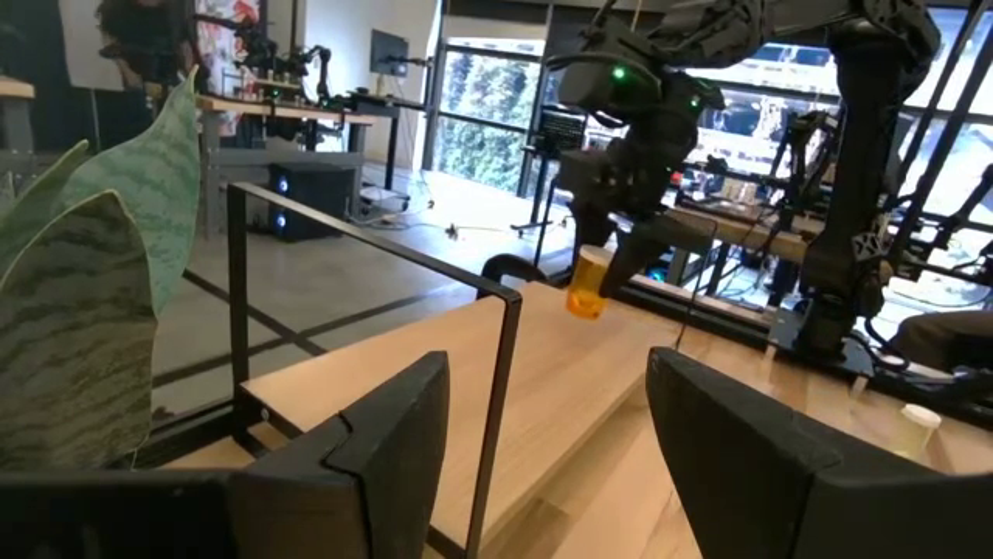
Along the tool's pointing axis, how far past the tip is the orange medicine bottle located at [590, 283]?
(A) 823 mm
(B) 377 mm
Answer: B
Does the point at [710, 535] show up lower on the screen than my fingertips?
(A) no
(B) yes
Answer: B
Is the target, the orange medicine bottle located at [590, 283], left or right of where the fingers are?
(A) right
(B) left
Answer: A
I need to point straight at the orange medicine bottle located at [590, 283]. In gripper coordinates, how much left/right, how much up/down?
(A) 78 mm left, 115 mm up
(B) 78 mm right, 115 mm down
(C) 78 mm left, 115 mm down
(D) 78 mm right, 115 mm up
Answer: B
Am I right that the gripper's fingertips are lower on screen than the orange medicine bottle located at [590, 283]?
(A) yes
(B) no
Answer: A
